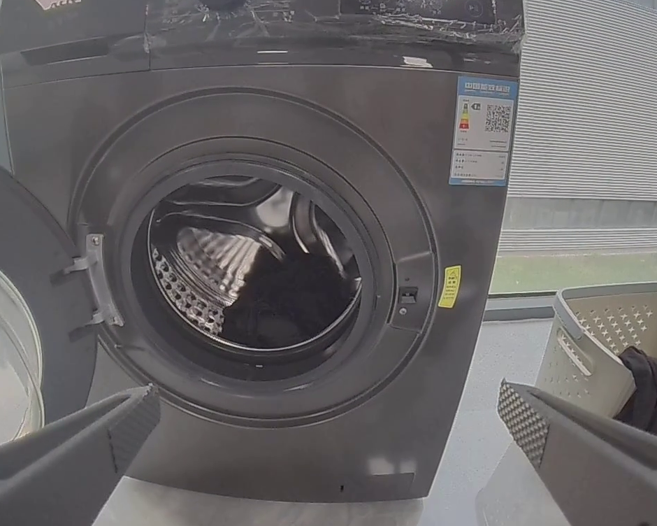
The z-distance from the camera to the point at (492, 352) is 40.7 inches.
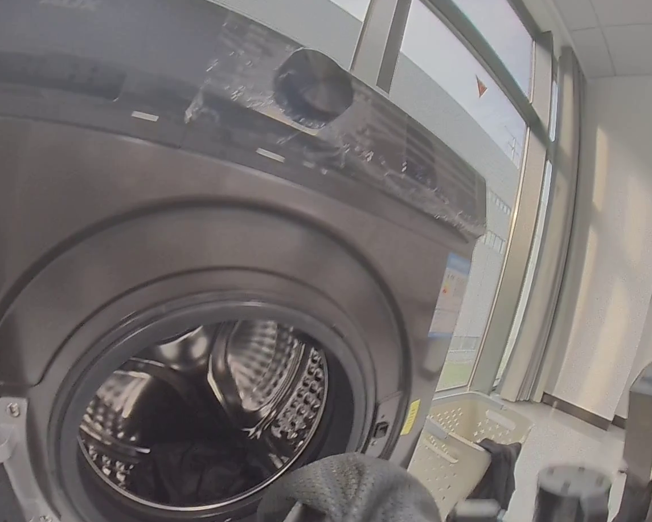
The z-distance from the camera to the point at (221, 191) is 7.9 inches.
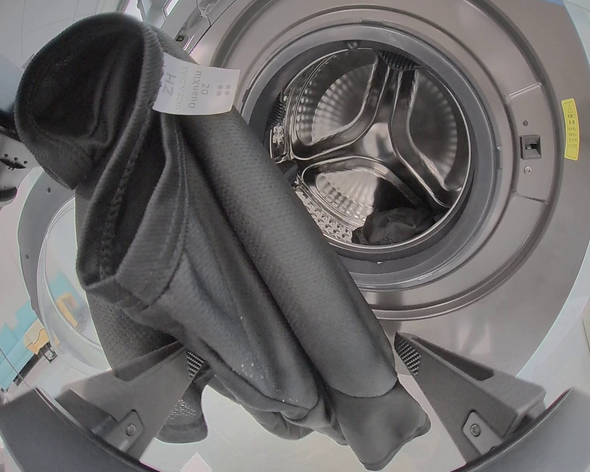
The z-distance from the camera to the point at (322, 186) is 22.3 inches.
